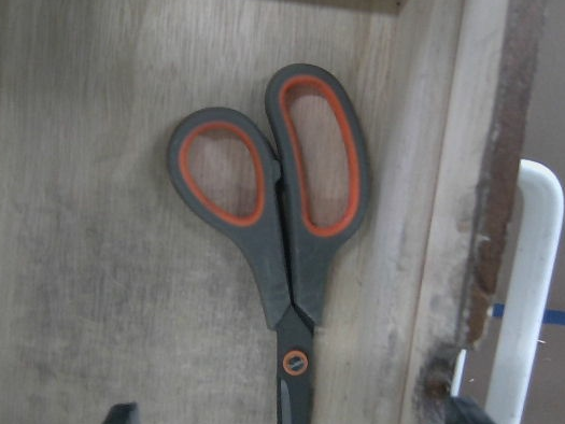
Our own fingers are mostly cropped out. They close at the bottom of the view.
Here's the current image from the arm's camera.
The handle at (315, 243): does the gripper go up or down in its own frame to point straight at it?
Up
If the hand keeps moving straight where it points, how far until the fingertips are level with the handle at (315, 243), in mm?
46 mm
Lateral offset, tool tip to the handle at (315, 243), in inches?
Right 0.5 in
